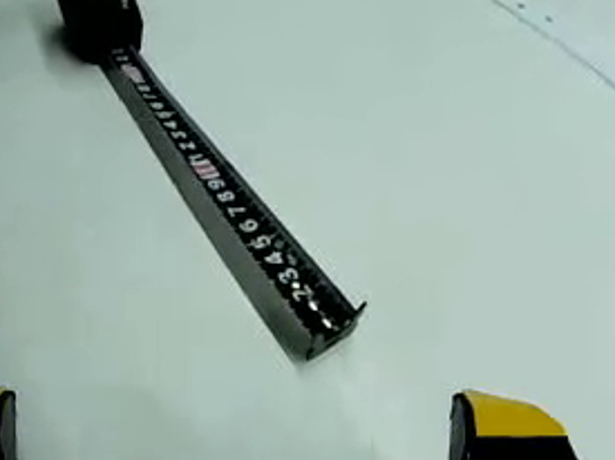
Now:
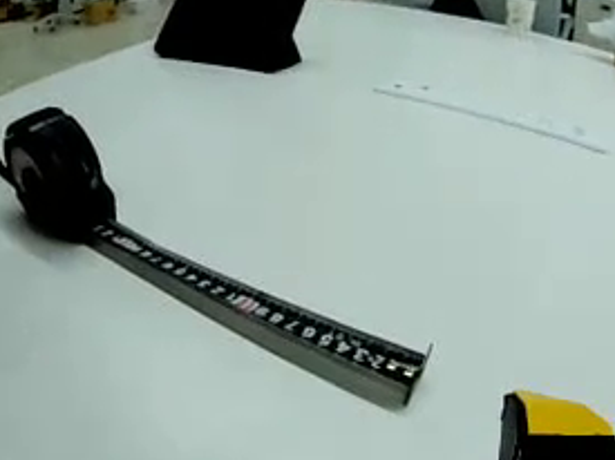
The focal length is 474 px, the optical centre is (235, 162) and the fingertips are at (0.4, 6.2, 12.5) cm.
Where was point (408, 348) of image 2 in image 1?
[341, 294]
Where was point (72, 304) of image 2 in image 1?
[62, 123]
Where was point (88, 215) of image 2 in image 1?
[112, 37]
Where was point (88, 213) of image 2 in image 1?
[112, 35]
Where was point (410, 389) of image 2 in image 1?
[321, 343]
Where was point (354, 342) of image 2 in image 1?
[290, 258]
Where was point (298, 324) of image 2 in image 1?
[243, 212]
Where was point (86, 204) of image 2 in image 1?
[113, 24]
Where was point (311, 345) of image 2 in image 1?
[243, 241]
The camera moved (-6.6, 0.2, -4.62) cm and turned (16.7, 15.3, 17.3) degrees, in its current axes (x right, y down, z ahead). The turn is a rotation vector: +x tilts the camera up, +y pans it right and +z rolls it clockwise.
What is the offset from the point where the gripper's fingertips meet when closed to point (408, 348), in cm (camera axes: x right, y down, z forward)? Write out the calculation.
In image 1: (341, 294)
Lens distortion: too large to triangulate
Depth ≈ 21.1 cm
Right of the camera ≈ 8.6 cm
Down from the camera ≈ 9.2 cm
Offset = (right, down, depth) - fingertips = (8.6, 9.2, 21.1) - (0.4, 6.2, 12.5) = (8.2, 3.0, 8.6) cm
If I closed now, would that point be between the fingertips? no
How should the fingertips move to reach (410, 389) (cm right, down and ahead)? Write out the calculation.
In image 1: (321, 343)
Lens distortion: too large to triangulate
Depth ≈ 19.3 cm
Right of the camera ≈ 8.2 cm
Down from the camera ≈ 10.6 cm
Offset = (right, down, depth) - fingertips = (8.2, 10.6, 19.3) - (0.4, 6.2, 12.5) = (7.8, 4.4, 6.8) cm
If I closed now, would that point be between the fingertips? no
